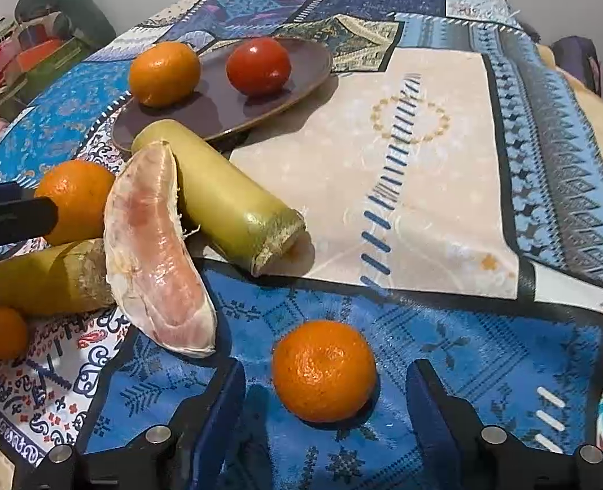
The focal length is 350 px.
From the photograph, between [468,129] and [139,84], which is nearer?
[468,129]

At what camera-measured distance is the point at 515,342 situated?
0.120m

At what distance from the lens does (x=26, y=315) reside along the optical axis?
158 millimetres

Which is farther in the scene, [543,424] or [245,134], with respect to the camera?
[245,134]

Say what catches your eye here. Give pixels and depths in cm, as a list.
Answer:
- small round mandarin [325, 370]: 10.8 cm
- patchwork cloth [446, 146]: 20.1 cm
- soft pink pomelo wedge [158, 253]: 14.6 cm

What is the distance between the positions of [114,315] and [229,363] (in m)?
0.086

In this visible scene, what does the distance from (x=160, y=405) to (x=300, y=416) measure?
59 millimetres

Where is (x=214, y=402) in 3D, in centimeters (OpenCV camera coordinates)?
(-2.5, 4.3, 8.8)

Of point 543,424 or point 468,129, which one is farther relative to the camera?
point 468,129

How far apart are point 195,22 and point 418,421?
1.875 feet

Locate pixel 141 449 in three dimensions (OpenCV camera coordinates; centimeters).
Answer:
(-3.9, 4.7, 6.7)

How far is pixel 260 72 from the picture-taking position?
23.6cm

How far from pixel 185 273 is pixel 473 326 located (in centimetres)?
12.3

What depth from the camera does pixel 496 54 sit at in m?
0.315

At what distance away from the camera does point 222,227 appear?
0.153 meters

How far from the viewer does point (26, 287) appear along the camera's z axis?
0.149 metres

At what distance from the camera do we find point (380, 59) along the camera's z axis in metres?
0.298

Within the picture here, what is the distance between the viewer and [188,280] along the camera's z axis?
5.52 inches
